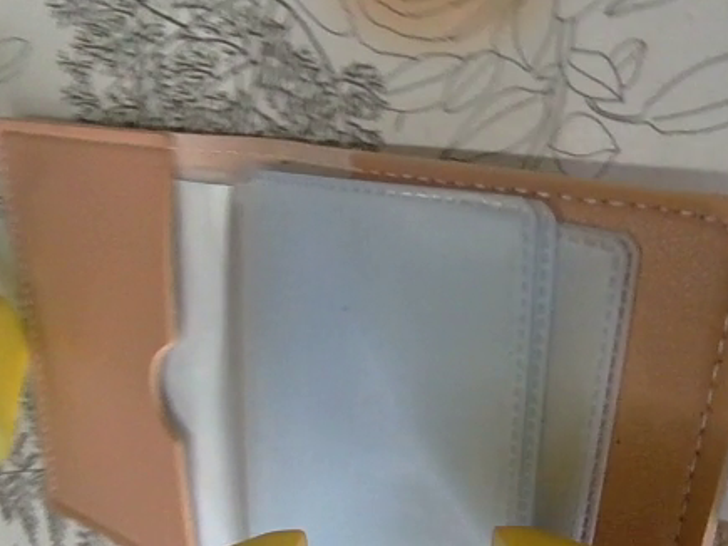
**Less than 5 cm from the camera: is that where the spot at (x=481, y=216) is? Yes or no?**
no

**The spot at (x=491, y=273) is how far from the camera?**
roughly 9.5 cm

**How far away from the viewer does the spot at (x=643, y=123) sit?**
roughly 8.7 cm

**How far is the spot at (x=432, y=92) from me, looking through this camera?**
roughly 10.2 cm

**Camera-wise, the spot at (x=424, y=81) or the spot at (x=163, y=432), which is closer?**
the spot at (x=424, y=81)

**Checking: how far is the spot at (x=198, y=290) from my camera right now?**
roughly 12.9 cm

